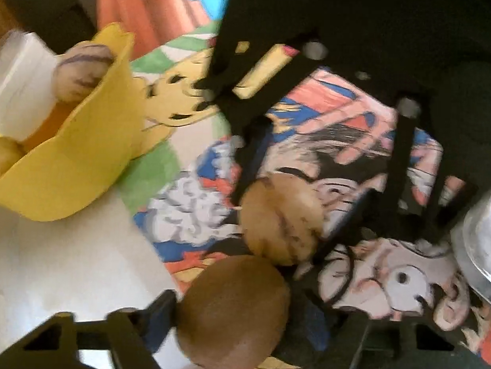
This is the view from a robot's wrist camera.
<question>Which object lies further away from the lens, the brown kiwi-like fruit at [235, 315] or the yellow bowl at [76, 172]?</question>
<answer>yellow bowl</answer>
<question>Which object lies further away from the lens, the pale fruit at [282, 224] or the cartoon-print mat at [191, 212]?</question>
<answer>cartoon-print mat</answer>
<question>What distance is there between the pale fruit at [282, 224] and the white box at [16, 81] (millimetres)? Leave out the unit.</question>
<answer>201</answer>
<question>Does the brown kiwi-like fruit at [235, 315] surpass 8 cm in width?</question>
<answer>No</answer>
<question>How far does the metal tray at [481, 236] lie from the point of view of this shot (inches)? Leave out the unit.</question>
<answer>5.6</answer>
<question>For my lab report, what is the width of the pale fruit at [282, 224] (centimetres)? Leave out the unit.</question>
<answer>4.6</answer>
